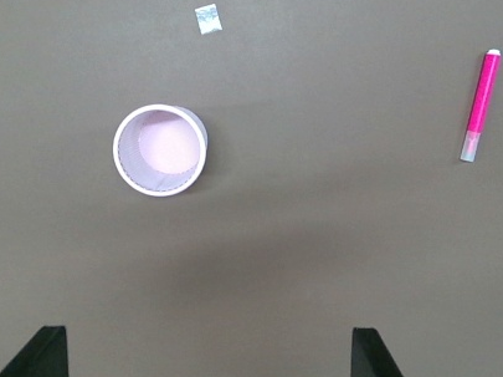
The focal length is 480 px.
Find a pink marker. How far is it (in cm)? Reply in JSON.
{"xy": [492, 60], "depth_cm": 54.5}
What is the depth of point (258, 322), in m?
0.596
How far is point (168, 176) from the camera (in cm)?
54.6
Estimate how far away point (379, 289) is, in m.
0.593
